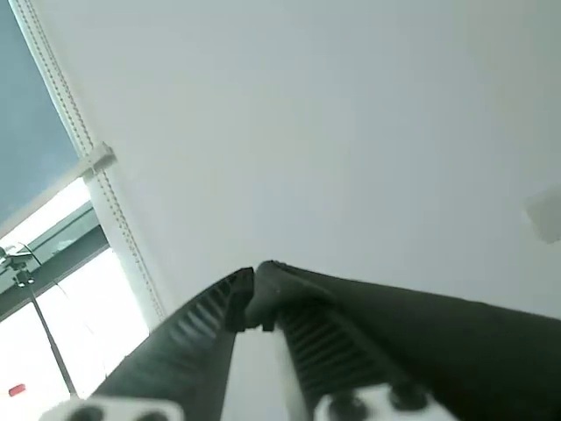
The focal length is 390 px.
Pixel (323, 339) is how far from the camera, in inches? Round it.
4 in
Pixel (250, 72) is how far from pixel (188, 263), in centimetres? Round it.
33 cm
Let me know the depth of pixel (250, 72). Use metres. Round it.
0.63 m
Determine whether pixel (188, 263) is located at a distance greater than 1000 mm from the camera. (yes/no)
no
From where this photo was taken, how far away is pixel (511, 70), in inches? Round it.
21 in
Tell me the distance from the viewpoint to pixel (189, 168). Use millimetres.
660 mm
